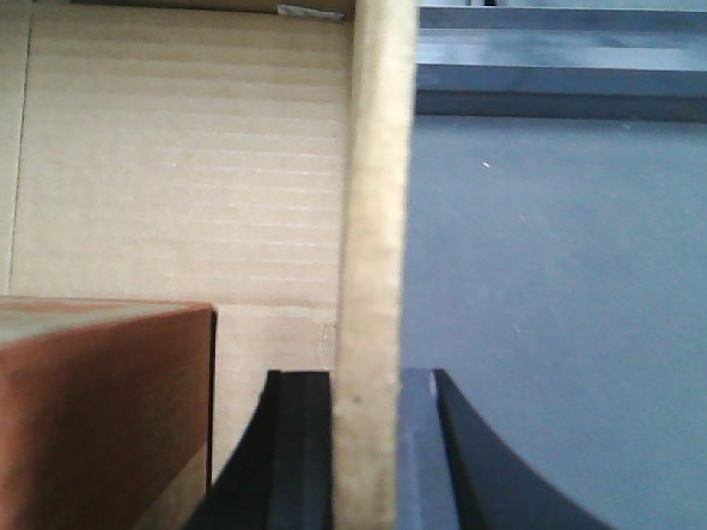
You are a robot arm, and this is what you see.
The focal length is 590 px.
camera-to-spot at (x=18, y=7) distance (centimeters): 27.4
sensor-to-red-brown box at (x=81, y=426) distance (centimeters): 12.9
the spot at (x=314, y=391) distance from viewpoint (centimeters): 10.3
